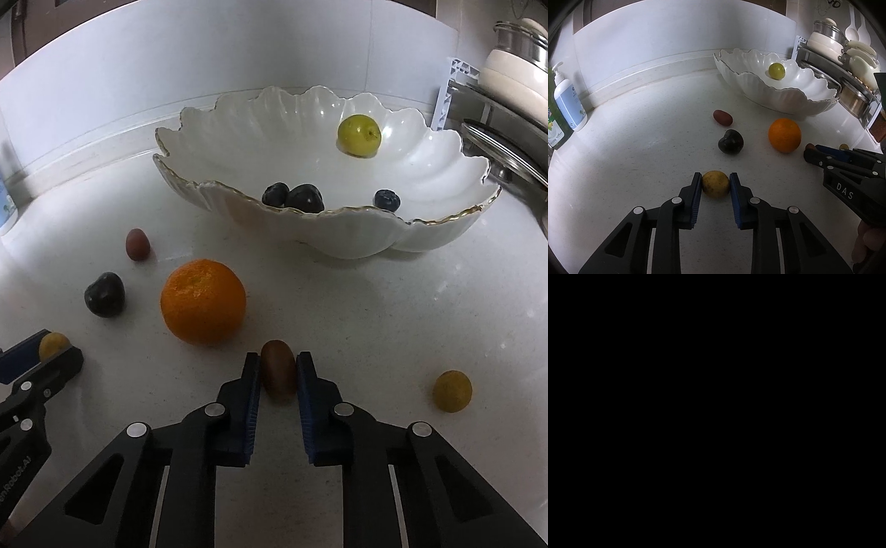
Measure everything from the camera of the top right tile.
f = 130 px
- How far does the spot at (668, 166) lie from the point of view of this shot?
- Around 14.0 centimeters.
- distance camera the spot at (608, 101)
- Around 24.6 centimeters.
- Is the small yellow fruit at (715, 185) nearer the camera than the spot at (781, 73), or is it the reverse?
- The small yellow fruit at (715, 185).
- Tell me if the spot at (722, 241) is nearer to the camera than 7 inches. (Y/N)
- Y.
